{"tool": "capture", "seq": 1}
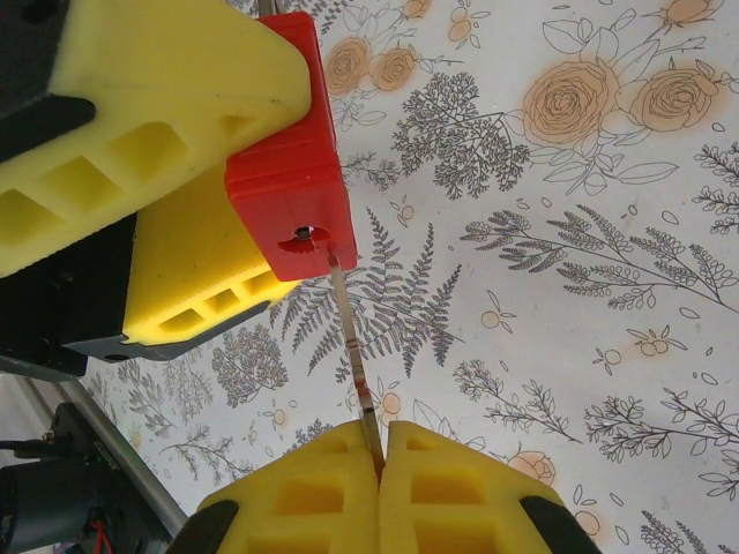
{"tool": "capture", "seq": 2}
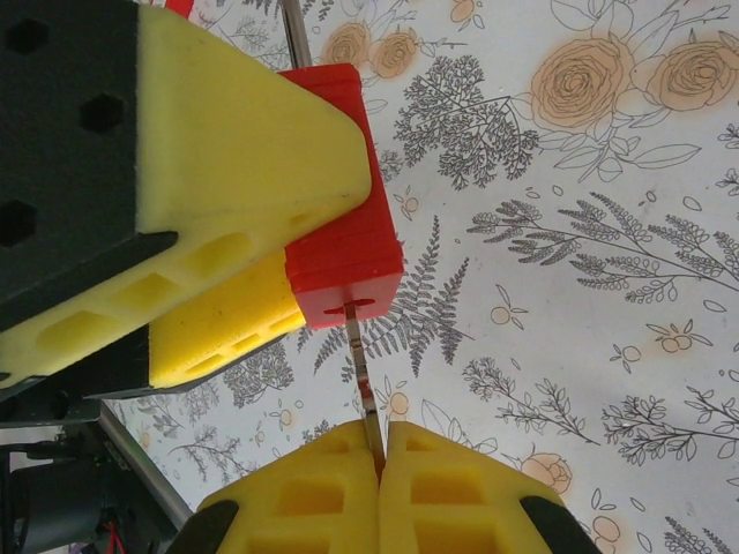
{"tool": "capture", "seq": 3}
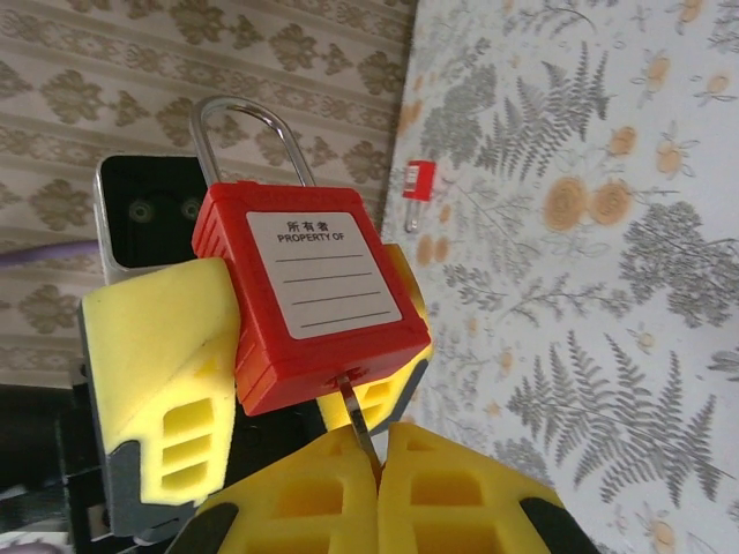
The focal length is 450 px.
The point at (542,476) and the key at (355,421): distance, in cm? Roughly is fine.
The point at (542,476) and the key at (355,421) sit about 28 centimetres from each other.
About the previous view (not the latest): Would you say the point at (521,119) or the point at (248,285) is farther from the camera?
Of the two, the point at (521,119) and the point at (248,285), the farther is the point at (521,119).
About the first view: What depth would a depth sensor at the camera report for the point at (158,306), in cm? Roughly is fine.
Along the camera's viewing axis, the point at (158,306) is 11 centimetres out.
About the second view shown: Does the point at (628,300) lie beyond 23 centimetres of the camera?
no
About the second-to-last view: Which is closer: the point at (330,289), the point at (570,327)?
Between the point at (330,289) and the point at (570,327), the one closer to the camera is the point at (330,289).
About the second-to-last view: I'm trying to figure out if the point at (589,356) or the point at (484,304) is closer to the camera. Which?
Between the point at (589,356) and the point at (484,304), the one closer to the camera is the point at (589,356).
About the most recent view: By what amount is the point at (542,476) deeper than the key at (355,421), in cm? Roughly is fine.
The difference in camera distance, the point at (542,476) minus the key at (355,421), is 23 centimetres.
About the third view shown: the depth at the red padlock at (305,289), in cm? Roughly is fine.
Relative to the camera, the red padlock at (305,289) sits at a depth of 9 centimetres.
